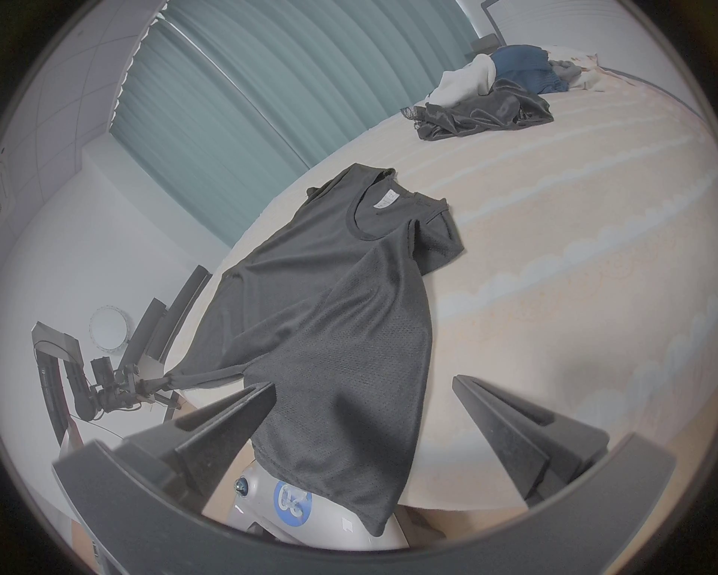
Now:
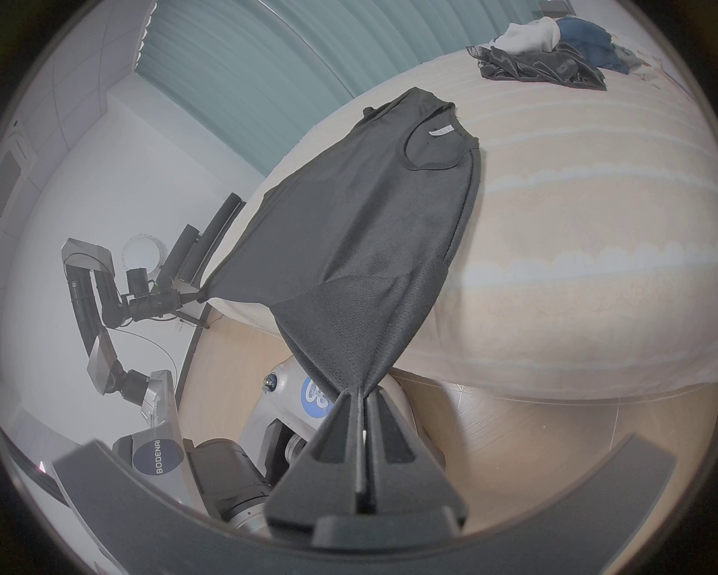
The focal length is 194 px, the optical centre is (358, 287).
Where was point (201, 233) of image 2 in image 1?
[168, 306]
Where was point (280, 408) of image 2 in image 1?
[256, 513]
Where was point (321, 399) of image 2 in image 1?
[294, 508]
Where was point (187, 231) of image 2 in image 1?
[153, 305]
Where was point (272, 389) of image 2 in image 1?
[244, 493]
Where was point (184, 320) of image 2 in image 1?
[155, 401]
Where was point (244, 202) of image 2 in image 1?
[210, 275]
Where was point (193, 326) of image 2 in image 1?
[164, 406]
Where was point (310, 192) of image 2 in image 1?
[252, 291]
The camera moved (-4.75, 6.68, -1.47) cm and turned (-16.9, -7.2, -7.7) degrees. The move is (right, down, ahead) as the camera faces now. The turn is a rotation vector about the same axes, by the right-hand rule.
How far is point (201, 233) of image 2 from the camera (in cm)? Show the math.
In image 1: (168, 306)
Lens distortion: too large to triangulate
Depth by eye ≈ 186.2 cm
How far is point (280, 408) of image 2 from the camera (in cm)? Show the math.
In image 1: (256, 513)
Lens distortion: too large to triangulate
Depth by eye ≈ 37.3 cm
